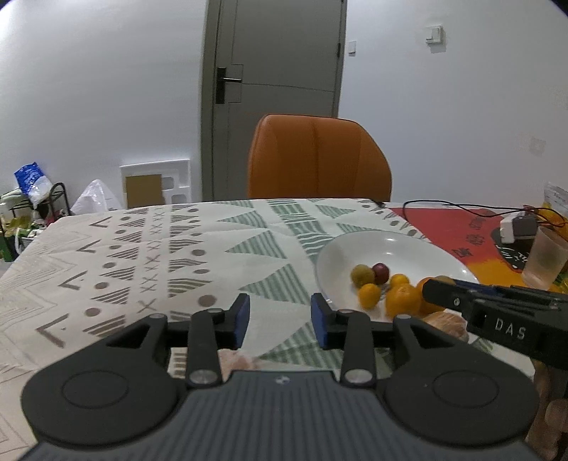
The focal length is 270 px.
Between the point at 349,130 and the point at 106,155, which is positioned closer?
the point at 349,130

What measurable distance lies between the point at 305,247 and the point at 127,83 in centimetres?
154.9

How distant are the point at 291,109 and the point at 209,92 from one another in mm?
519

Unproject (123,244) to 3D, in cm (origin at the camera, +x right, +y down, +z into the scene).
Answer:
(-23.1, 1.1, 33.6)

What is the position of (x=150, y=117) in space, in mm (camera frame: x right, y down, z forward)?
(-782, -710, 1323)

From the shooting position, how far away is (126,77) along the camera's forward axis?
1.150m

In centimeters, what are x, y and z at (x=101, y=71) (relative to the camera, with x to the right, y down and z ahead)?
(-108.3, -99.1, 107.0)

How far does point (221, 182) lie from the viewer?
1.641 m

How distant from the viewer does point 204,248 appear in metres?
0.341

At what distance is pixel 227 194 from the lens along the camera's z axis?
66.59 inches

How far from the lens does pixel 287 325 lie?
0.242 m

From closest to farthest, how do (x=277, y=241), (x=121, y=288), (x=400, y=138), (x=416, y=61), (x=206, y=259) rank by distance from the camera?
(x=121, y=288) < (x=206, y=259) < (x=277, y=241) < (x=416, y=61) < (x=400, y=138)

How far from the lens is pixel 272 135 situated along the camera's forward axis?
67.8 centimetres

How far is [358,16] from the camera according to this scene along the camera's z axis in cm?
114.6

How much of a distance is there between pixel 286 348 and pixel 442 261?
23.4cm

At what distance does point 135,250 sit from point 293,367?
0.859ft

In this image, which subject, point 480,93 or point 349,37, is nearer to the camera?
point 480,93

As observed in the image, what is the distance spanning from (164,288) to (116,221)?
224 millimetres

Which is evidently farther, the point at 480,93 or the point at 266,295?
the point at 480,93

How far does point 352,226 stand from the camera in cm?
42.8

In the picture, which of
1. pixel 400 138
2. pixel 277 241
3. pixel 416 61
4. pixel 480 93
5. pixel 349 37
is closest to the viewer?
pixel 277 241

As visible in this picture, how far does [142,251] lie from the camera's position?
0.325 meters

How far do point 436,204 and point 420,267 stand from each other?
39.7 cm
